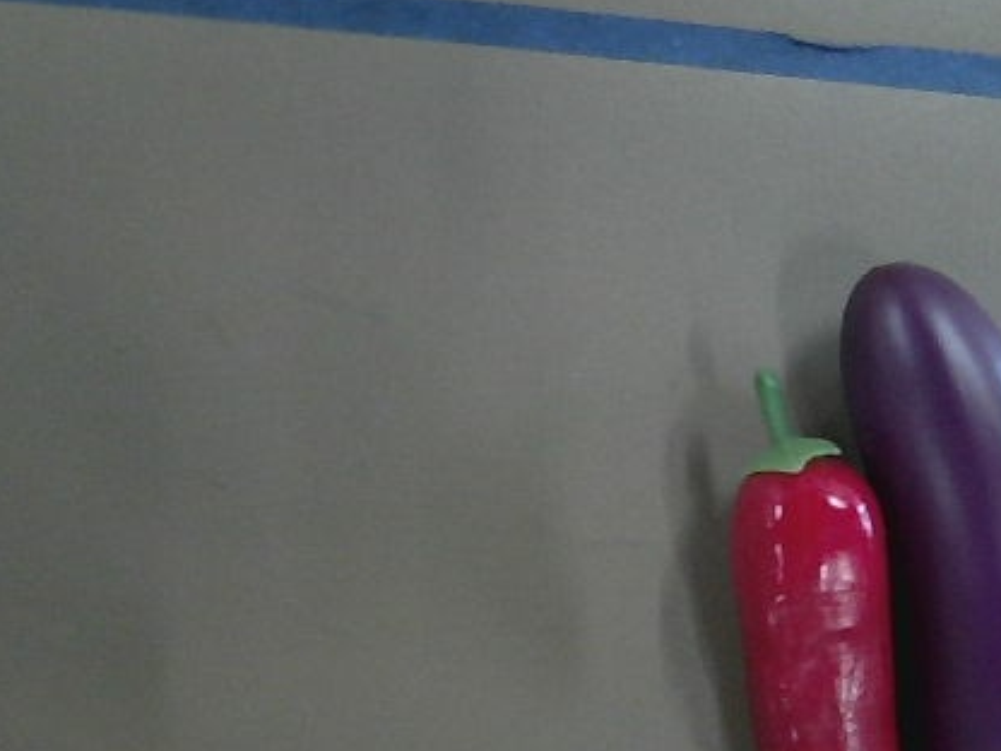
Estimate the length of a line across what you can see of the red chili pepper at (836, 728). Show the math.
True size ~ 3.0 cm
Edges: (757, 735), (896, 723)
Size in the image = sqrt((896 - 757)**2 + (735 - 723)**2) = 140 px
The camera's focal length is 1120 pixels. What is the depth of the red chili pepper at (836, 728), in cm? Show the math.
Distance = focal length * true size / size in the image = 1120 * 3.0 / 140 = 24.0 cm
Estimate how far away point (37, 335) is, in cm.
23.6
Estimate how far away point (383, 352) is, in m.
0.247
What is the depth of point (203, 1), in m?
0.240
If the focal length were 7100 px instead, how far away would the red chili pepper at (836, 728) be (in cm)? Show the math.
Distance = focal length * true size / size in the image = 7100 * 3.0 / 140 = 152.1 cm
